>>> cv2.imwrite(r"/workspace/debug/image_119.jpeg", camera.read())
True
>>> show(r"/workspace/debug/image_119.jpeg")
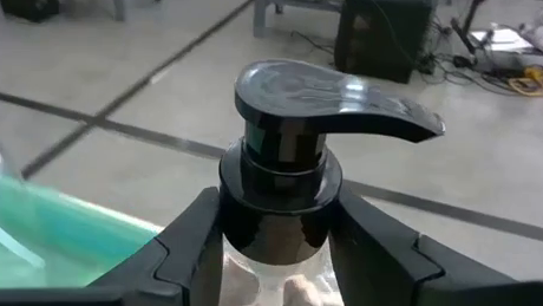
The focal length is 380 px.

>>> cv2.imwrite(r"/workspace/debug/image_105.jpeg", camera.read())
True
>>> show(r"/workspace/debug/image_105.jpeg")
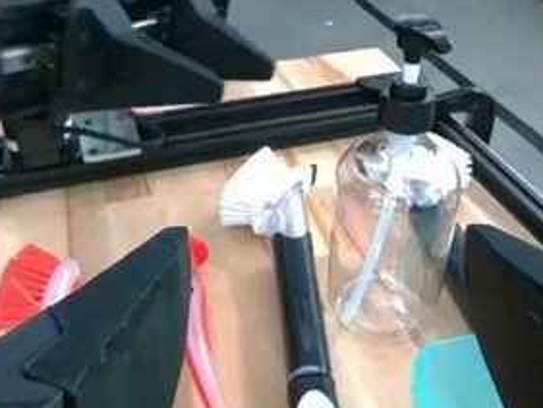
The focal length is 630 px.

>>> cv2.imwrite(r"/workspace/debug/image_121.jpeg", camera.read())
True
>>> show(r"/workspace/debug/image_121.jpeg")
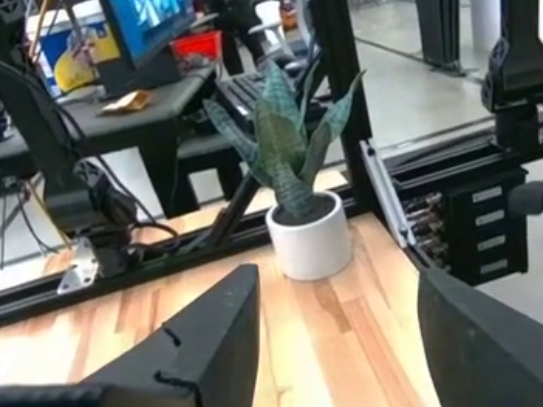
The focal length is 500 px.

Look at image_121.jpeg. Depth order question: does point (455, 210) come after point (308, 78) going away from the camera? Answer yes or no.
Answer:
Yes.
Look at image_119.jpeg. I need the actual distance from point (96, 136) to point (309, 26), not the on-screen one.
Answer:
Roughly 1.94 metres.
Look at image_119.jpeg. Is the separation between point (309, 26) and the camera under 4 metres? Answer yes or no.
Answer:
Yes.
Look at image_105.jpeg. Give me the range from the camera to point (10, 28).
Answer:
Roughly 0.28 metres.
